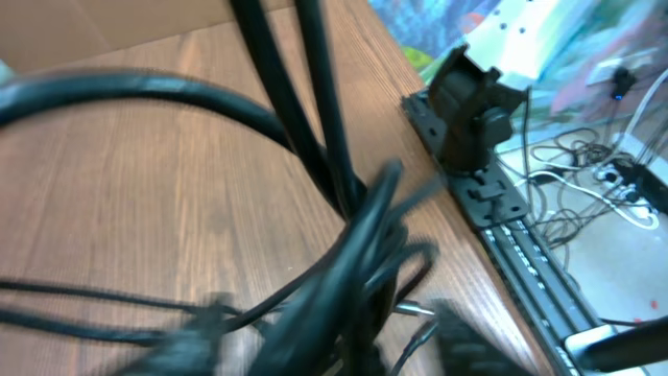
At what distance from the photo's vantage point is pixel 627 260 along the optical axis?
121.3cm

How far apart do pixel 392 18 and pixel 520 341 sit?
2.661 ft

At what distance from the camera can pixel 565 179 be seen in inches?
55.64

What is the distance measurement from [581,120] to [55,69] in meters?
1.84

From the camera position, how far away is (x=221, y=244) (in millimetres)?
440

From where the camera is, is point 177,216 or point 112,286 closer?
point 112,286

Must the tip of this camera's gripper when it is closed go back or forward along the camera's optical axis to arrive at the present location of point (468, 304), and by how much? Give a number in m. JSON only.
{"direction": "forward", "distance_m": 0.272}

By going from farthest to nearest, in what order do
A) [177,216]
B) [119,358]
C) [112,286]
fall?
1. [177,216]
2. [112,286]
3. [119,358]

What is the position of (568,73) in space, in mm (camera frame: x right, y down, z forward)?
(853, -420, 1228)

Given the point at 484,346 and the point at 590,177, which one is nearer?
the point at 484,346

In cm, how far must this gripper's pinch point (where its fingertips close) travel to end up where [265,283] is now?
33.0

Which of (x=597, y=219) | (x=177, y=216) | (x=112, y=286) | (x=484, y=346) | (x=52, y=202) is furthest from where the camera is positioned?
(x=597, y=219)

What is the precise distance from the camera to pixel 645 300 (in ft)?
3.72

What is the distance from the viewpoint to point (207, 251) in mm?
438

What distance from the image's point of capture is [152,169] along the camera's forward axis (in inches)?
20.82

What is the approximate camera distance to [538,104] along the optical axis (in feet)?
4.35

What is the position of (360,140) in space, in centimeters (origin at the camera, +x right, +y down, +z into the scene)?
(3.9, -7.3, 51.7)

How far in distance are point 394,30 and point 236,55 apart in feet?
1.49

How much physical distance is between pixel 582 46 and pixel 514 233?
3.682 feet

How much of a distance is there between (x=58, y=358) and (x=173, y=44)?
0.62 meters

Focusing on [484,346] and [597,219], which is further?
[597,219]

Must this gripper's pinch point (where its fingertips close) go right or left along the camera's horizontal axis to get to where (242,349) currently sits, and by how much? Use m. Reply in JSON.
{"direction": "left", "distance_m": 0.099}

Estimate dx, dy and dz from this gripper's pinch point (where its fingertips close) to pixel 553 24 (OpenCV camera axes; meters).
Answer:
(0.184, -0.171, 0.186)

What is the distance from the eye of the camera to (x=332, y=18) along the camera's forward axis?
0.72 meters

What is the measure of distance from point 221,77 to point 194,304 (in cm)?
43.0

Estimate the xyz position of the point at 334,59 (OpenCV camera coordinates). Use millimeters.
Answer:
(-1, -245, 642)

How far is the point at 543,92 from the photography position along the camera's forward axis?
127.4 cm
